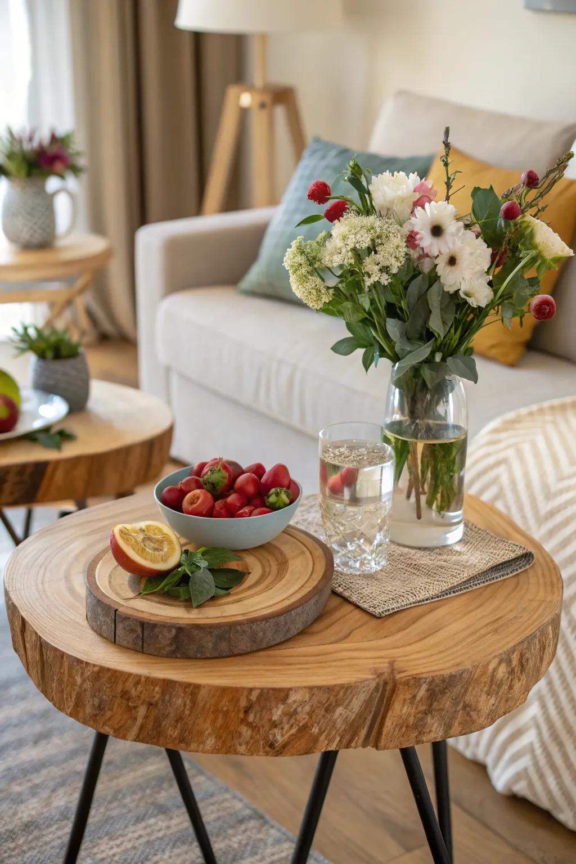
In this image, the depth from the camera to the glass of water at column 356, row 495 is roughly 159.5 centimeters.
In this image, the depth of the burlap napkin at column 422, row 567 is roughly 164.9 centimeters.
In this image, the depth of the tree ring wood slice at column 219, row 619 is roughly 148.1 centimeters.
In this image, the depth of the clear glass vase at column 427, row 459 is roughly 165.1 centimeters.
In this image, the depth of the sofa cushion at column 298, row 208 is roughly 294.4 centimeters.
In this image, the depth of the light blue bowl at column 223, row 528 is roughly 157.8 centimeters.
